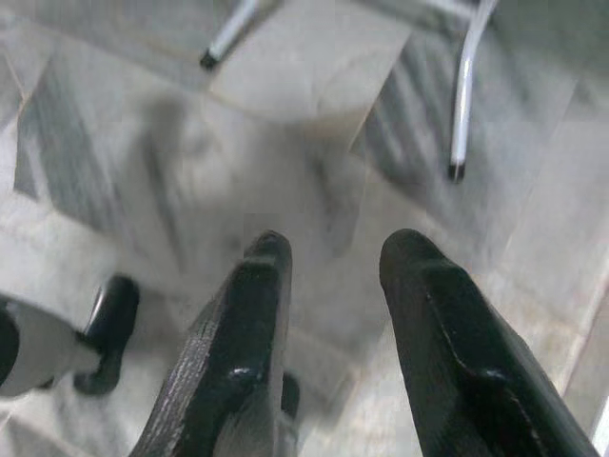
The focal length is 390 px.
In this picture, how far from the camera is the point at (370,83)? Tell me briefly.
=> Looks like 74 cm.
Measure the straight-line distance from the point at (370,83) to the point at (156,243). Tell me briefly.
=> Roughly 50 cm in a straight line.
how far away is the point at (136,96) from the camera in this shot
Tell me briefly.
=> Approximately 75 cm.
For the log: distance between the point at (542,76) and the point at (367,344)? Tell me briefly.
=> About 61 cm, straight-line.
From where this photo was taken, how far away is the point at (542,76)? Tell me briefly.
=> It's 74 cm away.
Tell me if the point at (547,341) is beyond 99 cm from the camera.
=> No
